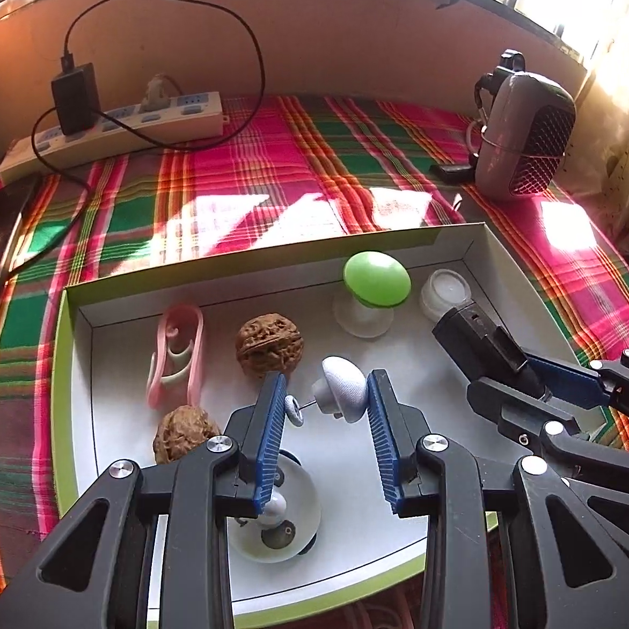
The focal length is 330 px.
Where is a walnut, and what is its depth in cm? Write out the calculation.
Location: (269, 342)
Opposite edges: (236, 349), (302, 341)
Size in pixels = √((302 − 236)² + (349 − 341)²) = 66 px
Real size ≈ 2.9 cm
Distance = focal length × real size / size in pixels = 330 × 2.9 / 66 = 14.5 cm
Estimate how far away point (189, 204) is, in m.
0.21
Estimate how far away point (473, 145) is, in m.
0.37
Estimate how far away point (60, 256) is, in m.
0.17
